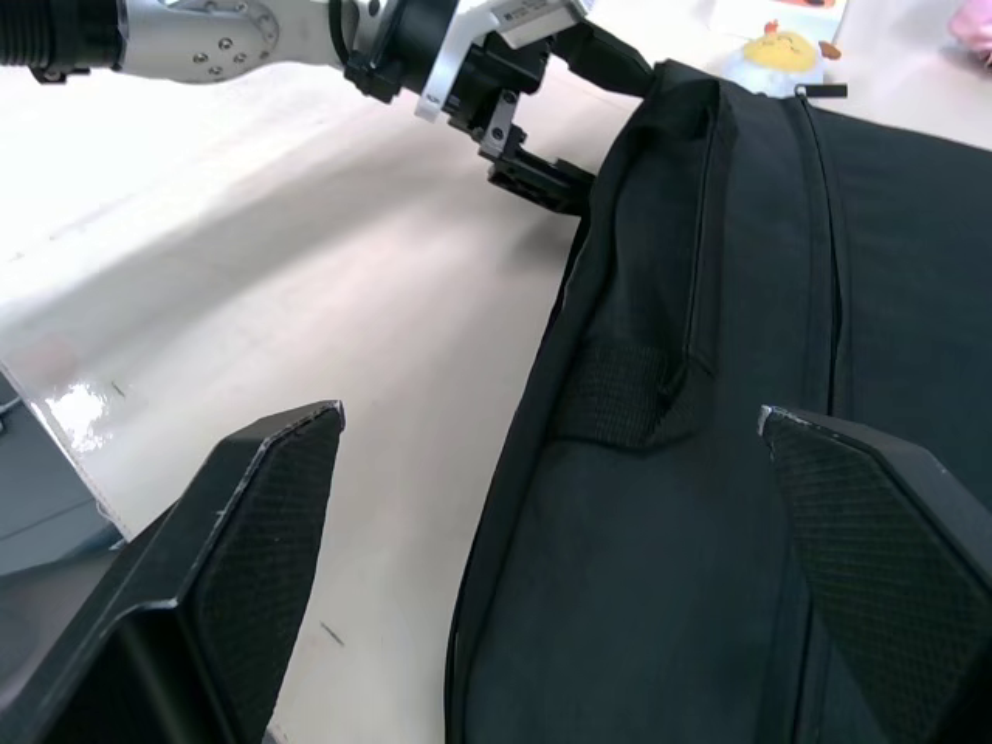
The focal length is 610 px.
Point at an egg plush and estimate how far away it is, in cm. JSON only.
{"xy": [780, 61], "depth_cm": 37.3}
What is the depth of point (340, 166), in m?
0.350
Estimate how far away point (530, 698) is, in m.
0.156
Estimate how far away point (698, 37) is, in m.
0.460
